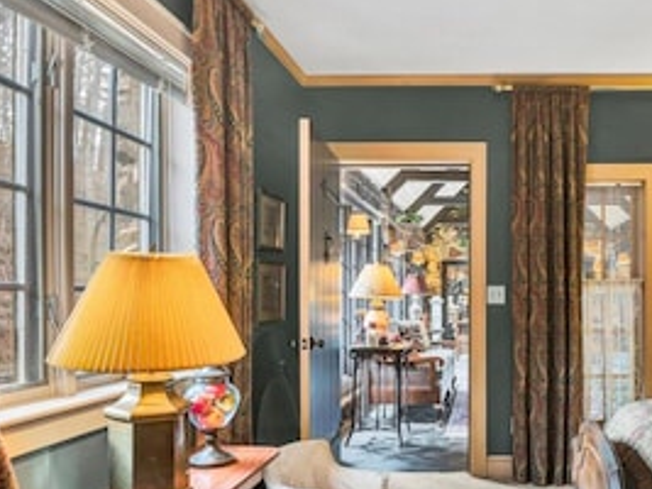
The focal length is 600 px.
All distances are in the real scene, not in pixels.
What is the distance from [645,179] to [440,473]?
7.87ft

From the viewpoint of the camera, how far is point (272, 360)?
3.47 metres

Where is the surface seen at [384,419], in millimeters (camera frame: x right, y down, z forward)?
(627, 1694, 5757)

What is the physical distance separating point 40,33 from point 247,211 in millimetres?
1097

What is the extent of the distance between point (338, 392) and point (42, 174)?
8.29 ft

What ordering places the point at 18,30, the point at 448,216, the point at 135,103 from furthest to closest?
the point at 448,216
the point at 135,103
the point at 18,30

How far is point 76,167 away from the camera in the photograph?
2.24 metres

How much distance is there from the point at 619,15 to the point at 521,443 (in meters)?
2.57

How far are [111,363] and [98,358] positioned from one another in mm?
34

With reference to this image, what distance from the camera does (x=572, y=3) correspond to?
273 cm

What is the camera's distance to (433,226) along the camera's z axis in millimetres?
9562

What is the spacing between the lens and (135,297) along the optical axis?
169 centimetres

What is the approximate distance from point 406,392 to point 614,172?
2.53 metres

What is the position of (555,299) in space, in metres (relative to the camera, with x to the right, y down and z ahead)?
(1.49, 0.36, 3.61)

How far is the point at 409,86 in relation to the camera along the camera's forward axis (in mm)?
4034

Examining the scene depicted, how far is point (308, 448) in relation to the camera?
287cm

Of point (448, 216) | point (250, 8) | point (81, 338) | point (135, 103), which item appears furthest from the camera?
point (448, 216)

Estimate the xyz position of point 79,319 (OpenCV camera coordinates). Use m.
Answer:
(-0.58, 0.20, 1.72)

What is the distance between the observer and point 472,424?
3823mm

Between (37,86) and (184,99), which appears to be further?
(184,99)

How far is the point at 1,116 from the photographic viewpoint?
2.02 m

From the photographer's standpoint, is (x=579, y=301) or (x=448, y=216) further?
(x=448, y=216)

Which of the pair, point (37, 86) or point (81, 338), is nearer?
point (81, 338)
